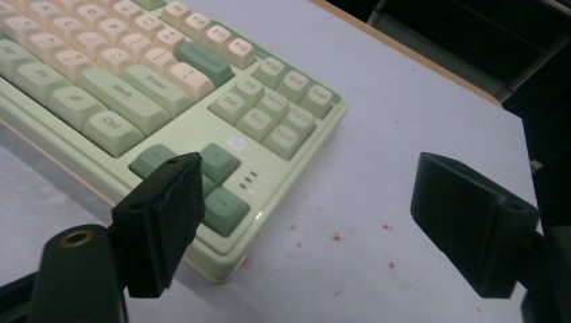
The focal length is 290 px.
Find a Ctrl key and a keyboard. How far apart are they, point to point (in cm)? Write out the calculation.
Ctrl key: at (108, 129), depth ≈ 13.8 cm
Keyboard: at (138, 84), depth ≈ 16.3 cm
Offset in the image plane ≈ 2.8 cm
Depth offset = 16.3 − 13.8 = 2.5 cm
Straight-line distance = √(offset in the image plane² + depth offset²) = √(2.8² + 2.5²) = 3.8 cm
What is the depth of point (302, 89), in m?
0.195
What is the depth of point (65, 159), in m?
0.138
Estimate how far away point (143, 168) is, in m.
0.135
